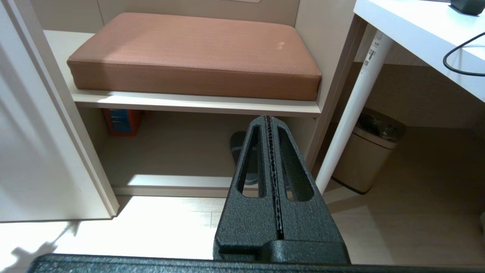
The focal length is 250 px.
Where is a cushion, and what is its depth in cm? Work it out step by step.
Location: (159, 53)
Opposite edges: (77, 49), (313, 61)
Apparent size = √((313 - 77)² + (61 - 49)²) = 236 px
Real size ≈ 64.7 cm
Depth = focal length × real size / apparent size = 250 × 64.7 / 236 = 68.5 cm
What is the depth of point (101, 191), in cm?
73.7
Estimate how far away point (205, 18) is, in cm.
93.0
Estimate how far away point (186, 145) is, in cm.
102.8
